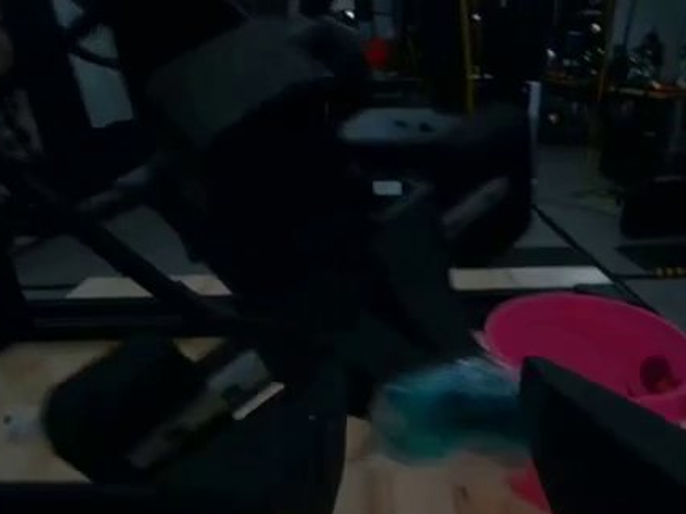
Prompt: offset fingertips→the teal sweet located at (444,409), gripper frame, all three axes
No need to be exact.
Response: right: 0.00 m / down: 0.02 m / forward: 0.02 m

